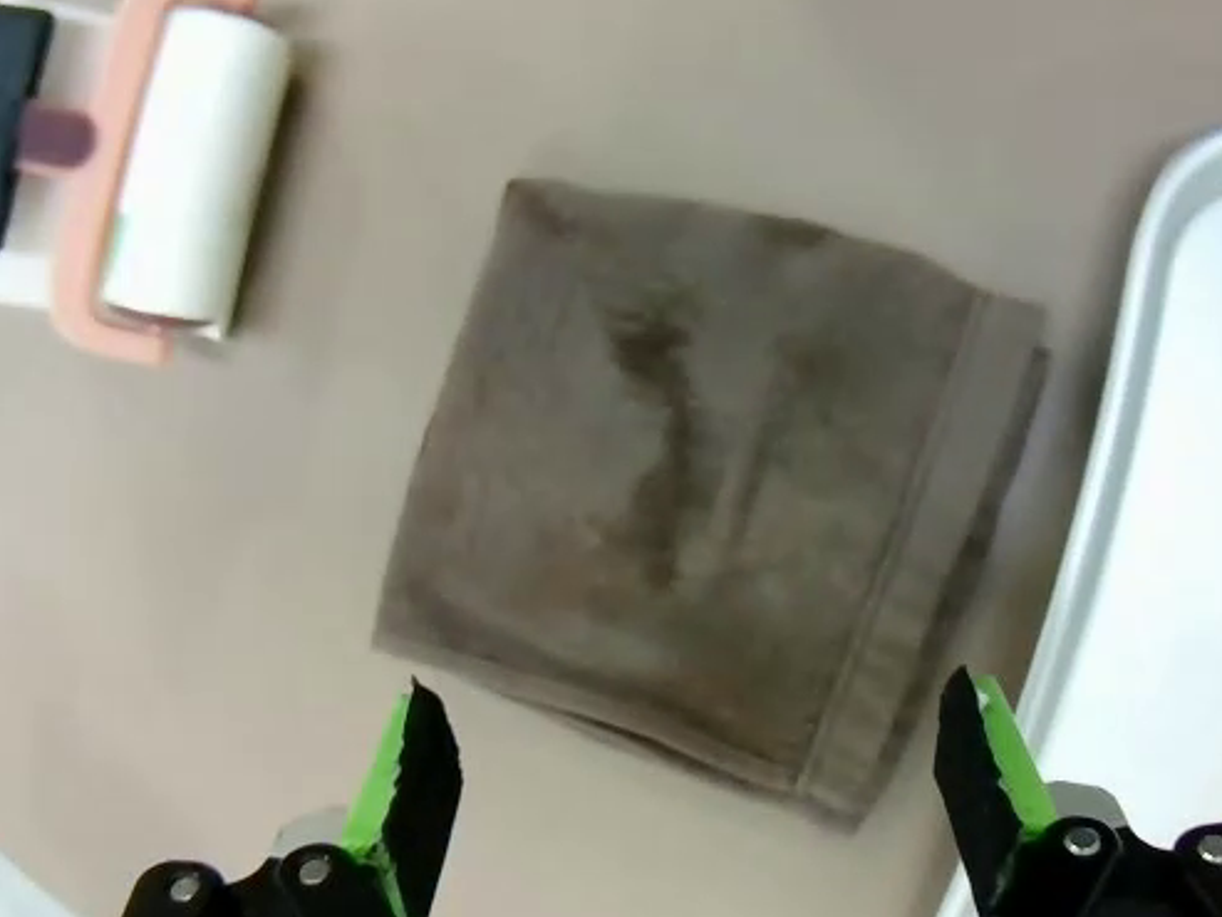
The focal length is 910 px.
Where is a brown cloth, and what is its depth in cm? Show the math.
Pixel: (685, 494)
Edge pixels: (442, 388), (978, 574)
Span in the image = sqrt((978 - 442)**2 + (574 - 388)**2) = 567 px
Real span ~ 16.9 cm
Distance = focal length * real span / span in the image = 910 * 16.9 / 567 = 27.1 cm
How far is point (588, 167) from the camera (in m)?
0.28
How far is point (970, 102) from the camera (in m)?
0.24
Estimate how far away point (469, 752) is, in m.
0.29
